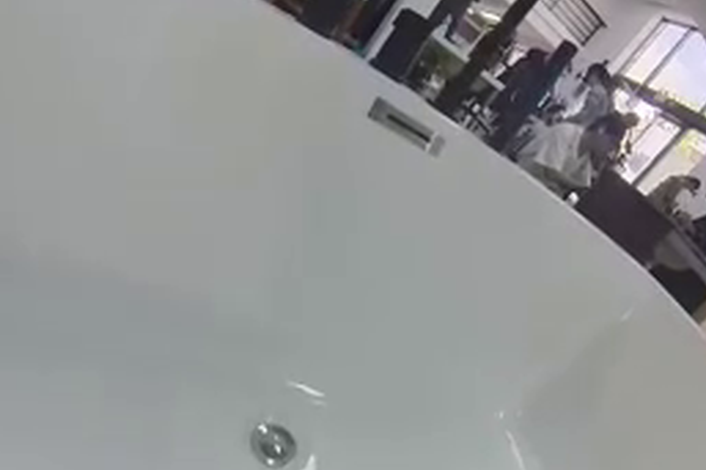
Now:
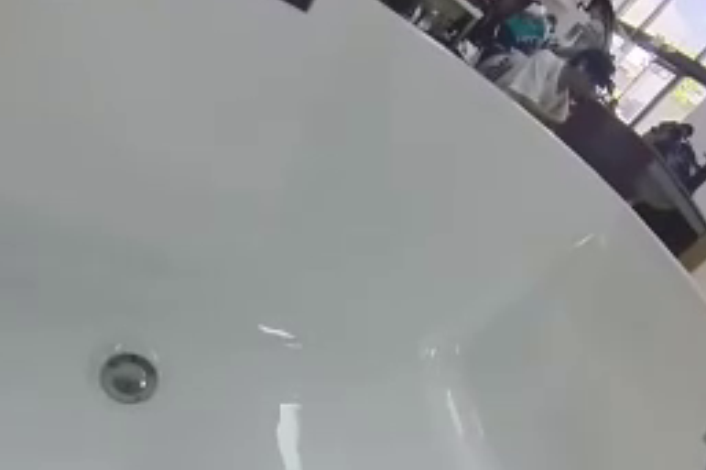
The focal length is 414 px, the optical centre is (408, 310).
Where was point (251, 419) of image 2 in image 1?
out of view
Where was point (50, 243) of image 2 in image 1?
[194, 327]
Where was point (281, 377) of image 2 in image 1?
[385, 441]
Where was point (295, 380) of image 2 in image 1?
[396, 443]
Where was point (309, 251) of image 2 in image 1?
[417, 335]
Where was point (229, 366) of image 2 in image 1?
[344, 433]
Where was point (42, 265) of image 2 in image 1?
[182, 345]
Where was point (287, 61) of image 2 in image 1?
[423, 188]
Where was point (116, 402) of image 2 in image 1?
[263, 466]
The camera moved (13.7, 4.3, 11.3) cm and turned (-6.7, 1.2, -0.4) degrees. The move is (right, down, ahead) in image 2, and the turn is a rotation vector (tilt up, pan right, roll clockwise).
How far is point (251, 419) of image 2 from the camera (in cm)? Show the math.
In image 1: out of view, so can't triangulate
Estimated depth ≈ 54.5 cm
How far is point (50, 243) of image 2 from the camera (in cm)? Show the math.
In image 1: (194, 327)
Lens distortion: too large to triangulate
Estimated depth ≈ 42.5 cm
